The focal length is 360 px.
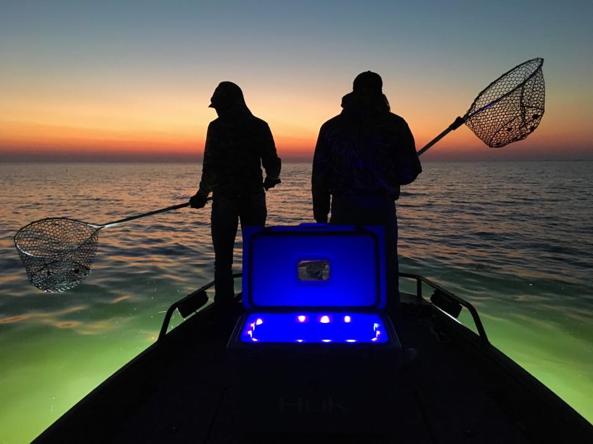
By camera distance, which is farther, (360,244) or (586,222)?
(586,222)

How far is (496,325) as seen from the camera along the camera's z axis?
25.7 feet

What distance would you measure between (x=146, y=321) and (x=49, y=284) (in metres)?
4.43

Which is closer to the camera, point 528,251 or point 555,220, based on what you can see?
point 528,251

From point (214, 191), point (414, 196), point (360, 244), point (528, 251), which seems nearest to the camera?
point (360, 244)

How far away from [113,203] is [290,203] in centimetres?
1726

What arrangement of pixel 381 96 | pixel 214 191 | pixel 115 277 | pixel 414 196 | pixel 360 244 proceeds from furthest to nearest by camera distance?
pixel 414 196 > pixel 115 277 > pixel 214 191 > pixel 381 96 > pixel 360 244

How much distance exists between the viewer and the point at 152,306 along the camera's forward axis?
8.82 m

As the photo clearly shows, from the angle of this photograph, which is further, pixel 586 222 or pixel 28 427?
pixel 586 222

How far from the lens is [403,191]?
5138cm

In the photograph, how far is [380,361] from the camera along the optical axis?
212 centimetres

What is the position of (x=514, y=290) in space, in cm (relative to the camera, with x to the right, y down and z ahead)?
(657, 206, 1080)

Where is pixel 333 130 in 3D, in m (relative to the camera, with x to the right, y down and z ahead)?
(0.36, -0.89, 3.47)

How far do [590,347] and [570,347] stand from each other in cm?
43

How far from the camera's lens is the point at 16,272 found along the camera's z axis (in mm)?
10977

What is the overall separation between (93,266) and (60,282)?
9322mm

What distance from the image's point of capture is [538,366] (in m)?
5.96

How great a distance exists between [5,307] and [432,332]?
9.28 meters

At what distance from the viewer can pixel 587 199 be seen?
37875mm

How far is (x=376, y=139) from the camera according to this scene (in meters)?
3.35

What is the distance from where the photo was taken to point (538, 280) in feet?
39.4

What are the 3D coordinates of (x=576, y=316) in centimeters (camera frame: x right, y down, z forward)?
(698, 235, 896)

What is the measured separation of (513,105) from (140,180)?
3221 inches
